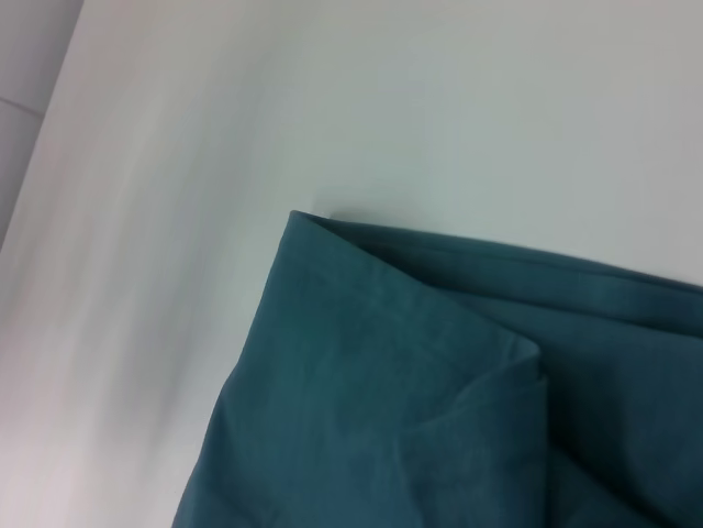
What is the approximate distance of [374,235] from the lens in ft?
1.074

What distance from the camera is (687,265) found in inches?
8.90

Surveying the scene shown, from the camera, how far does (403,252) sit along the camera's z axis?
31.2 centimetres

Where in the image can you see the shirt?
(439, 385)

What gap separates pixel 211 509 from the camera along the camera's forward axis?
347 mm

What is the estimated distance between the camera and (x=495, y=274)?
0.274m
